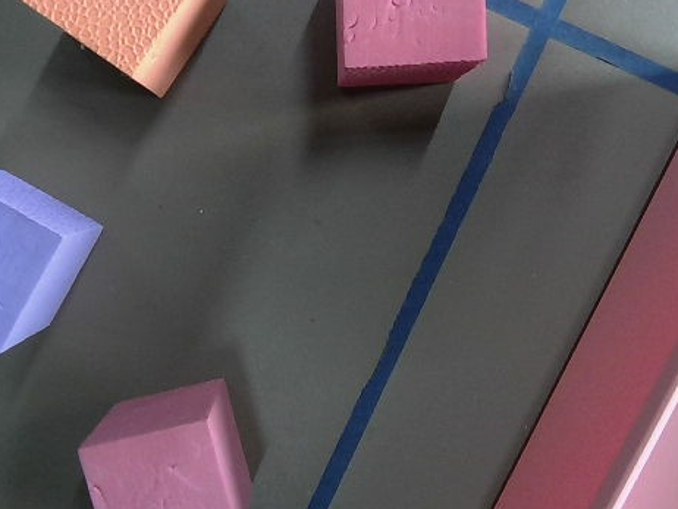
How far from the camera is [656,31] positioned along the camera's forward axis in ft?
1.135

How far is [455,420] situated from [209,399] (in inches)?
5.08

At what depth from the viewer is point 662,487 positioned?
369 millimetres

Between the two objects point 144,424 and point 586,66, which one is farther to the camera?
point 586,66

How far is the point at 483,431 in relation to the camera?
36.2 cm

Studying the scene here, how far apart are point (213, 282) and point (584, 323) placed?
0.632 feet

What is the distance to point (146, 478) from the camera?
29.8cm

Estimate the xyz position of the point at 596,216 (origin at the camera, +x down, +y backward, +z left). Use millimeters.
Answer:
(-20, -354, -131)

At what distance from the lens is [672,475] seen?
369mm

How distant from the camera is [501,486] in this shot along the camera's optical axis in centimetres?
36.7

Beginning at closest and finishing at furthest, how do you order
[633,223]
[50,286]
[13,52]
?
[50,286] → [13,52] → [633,223]

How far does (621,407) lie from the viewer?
29.2 centimetres

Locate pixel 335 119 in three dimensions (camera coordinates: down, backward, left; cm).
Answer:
(-6.9, -34.3, 0.2)

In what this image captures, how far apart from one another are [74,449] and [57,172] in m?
0.146

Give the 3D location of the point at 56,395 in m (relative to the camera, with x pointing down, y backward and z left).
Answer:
(0.074, -0.350, 0.148)

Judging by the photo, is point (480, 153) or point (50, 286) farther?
point (480, 153)

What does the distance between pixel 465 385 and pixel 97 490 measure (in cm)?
18.6

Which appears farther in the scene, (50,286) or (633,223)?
(633,223)

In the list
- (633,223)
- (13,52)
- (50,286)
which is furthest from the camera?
(633,223)

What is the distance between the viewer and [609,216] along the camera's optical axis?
0.354 m

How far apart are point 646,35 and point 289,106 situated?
182 mm

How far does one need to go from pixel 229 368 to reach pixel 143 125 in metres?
0.133

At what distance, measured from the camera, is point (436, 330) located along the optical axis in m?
0.356
